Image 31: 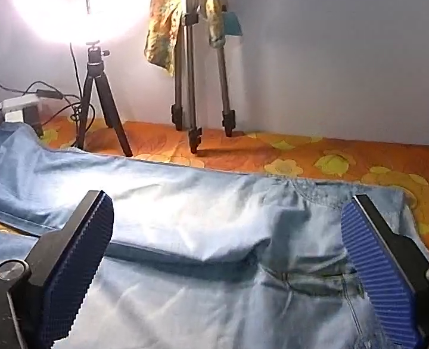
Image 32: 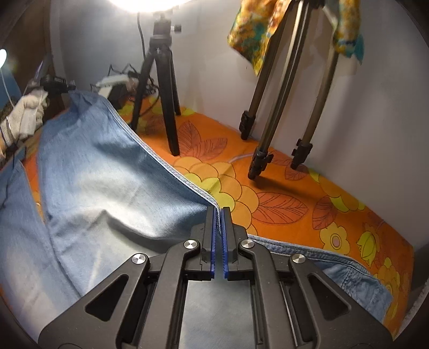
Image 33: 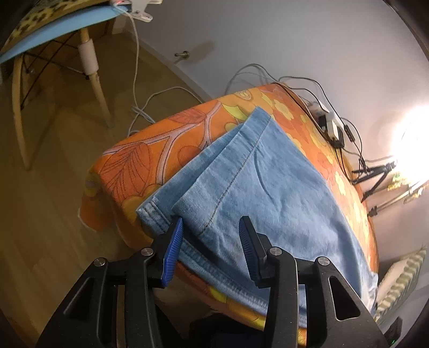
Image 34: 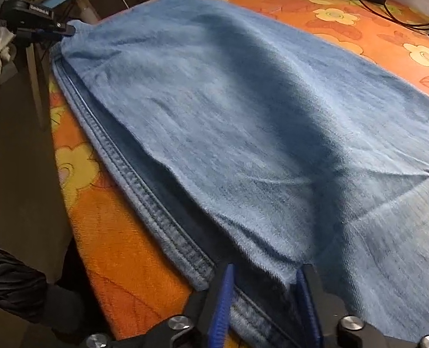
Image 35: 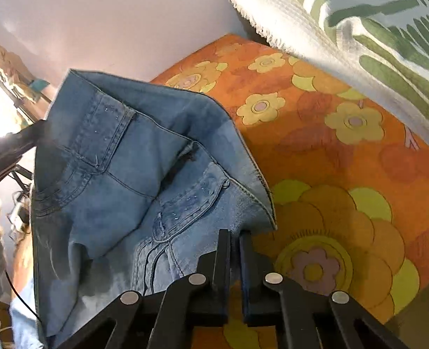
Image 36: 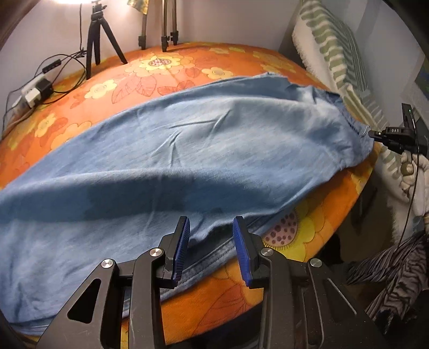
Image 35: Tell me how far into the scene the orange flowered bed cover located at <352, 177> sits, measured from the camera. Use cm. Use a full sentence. The distance between the lens and the orange flowered bed cover located at <352, 177> is 16.4 centimeters.
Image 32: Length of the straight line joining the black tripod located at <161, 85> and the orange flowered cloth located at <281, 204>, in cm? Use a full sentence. From the black tripod located at <161, 85> to the orange flowered cloth located at <281, 204> it is 24.3 centimeters.
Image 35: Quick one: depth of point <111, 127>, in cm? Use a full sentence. The range from the camera to point <111, 127> is 19.9 centimeters.
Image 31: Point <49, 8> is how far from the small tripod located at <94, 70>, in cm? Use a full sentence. The real-world distance between the small tripod located at <94, 70> and point <49, 8> is approximately 19.4 centimeters.
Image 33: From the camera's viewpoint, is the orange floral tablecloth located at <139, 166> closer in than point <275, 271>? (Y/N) N
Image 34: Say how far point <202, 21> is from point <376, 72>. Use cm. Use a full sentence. Point <376, 72> lies at a distance from point <202, 21> of about 18.9 centimeters.
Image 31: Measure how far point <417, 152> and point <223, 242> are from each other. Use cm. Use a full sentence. The vector from point <417, 152> to point <223, 242> has a length of 45.0 centimeters.
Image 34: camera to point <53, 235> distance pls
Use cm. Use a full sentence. From where the picture was taken, point <53, 235> is about 64.8 centimeters away.
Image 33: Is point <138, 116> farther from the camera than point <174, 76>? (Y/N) N
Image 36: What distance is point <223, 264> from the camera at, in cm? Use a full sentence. The distance between the camera and point <223, 264> comes out to 12.5 centimeters.
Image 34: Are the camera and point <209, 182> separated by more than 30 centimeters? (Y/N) N
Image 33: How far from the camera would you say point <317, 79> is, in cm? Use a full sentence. By my estimate, point <317, 79> is 41.0 centimeters from the camera.
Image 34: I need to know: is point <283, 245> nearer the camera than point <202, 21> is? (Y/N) Y
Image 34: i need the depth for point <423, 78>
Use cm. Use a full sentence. The camera sees point <423, 78> at a depth of 20.4 centimeters.
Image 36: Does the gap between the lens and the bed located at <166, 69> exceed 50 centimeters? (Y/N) N
